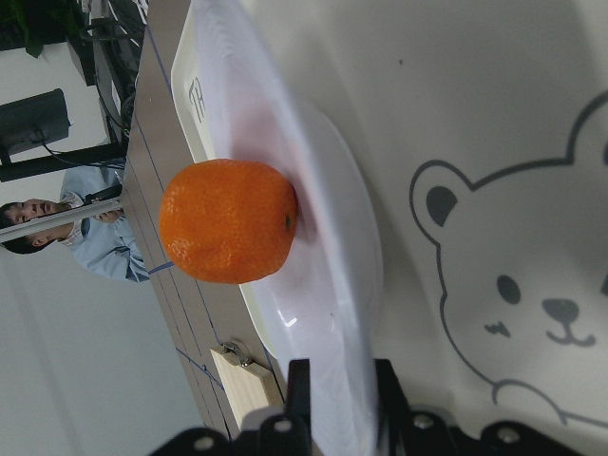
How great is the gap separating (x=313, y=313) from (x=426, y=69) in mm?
126

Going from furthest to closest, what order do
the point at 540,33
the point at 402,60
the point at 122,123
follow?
1. the point at 122,123
2. the point at 402,60
3. the point at 540,33

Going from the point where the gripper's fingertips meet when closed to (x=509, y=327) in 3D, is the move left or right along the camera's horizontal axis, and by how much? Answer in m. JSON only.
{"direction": "right", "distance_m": 0.060}

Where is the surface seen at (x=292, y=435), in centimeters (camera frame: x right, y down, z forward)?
(-0.4, 5.2, 10.8)

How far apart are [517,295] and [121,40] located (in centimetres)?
83.4

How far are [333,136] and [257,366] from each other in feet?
1.133

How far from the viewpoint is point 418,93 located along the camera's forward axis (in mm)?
157

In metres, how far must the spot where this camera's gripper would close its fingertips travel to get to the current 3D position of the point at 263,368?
0.331

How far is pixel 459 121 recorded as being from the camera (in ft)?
0.477

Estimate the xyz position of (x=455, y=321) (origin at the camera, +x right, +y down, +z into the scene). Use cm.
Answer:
(6.0, 3.9, 17.9)

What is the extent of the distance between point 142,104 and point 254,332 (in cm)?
35.1

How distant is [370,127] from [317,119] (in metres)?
0.032

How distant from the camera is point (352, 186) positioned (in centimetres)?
19.7

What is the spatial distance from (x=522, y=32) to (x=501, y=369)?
118mm

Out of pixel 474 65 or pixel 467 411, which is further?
pixel 467 411

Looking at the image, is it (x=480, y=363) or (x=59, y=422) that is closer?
(x=480, y=363)

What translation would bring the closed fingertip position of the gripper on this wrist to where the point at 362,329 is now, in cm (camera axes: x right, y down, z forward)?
(0.9, -2.1, 0.6)

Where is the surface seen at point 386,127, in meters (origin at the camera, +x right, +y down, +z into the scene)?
(0.031, -0.040, 0.178)

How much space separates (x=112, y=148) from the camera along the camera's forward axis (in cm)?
113.1

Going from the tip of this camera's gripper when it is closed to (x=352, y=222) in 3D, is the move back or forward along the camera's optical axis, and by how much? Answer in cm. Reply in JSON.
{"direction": "forward", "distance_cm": 3.2}

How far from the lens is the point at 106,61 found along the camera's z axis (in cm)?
83.5

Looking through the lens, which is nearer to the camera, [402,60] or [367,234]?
[402,60]

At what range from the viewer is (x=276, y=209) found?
180 mm

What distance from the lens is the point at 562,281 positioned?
132mm

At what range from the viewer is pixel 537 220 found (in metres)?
0.133

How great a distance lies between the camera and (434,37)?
143 mm

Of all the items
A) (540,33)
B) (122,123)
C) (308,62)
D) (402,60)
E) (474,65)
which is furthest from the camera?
(122,123)
